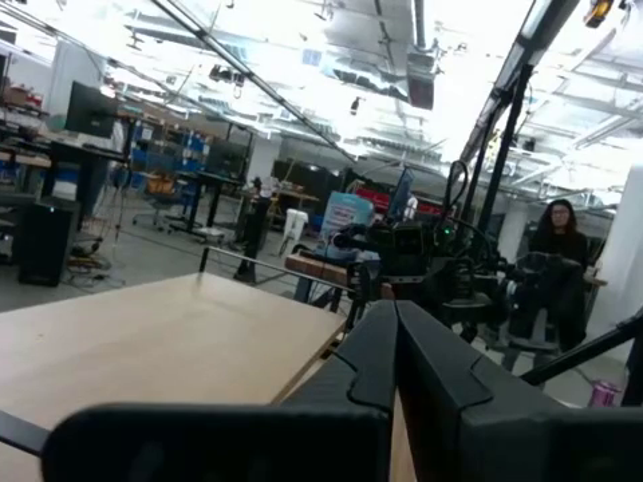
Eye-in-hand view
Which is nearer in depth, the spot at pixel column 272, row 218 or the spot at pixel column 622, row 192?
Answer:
The spot at pixel column 622, row 192
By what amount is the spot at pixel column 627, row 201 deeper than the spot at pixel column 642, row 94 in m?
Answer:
0.74 meters
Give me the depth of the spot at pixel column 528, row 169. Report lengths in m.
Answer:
4.59 meters
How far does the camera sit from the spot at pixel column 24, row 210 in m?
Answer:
3.26 meters
